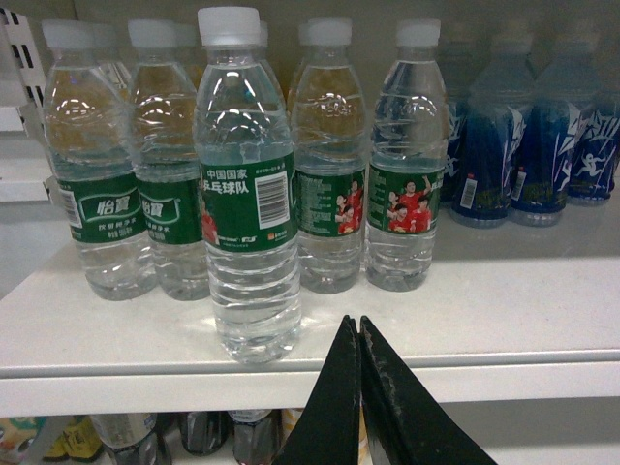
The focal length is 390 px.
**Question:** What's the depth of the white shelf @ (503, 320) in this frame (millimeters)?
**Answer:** roughly 330 millimeters

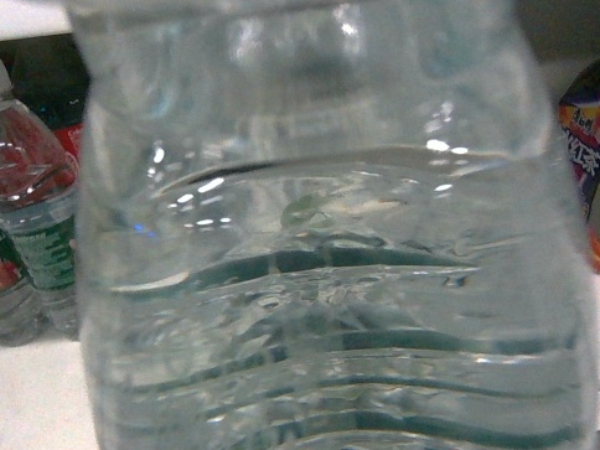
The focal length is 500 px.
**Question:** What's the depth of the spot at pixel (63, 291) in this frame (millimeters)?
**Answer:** roughly 372 millimeters

